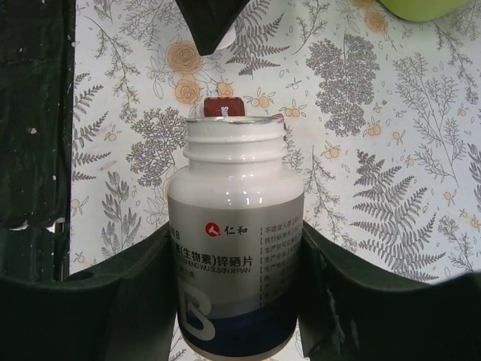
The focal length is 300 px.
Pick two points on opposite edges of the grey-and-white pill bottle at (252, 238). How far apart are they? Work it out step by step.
Real span ≈ 4.6 cm
Edge pixels: (171, 238), (301, 238)
Span in pixels = 301 - 171 = 130 px
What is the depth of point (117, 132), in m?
0.29
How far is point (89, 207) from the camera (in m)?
0.28
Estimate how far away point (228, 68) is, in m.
0.32
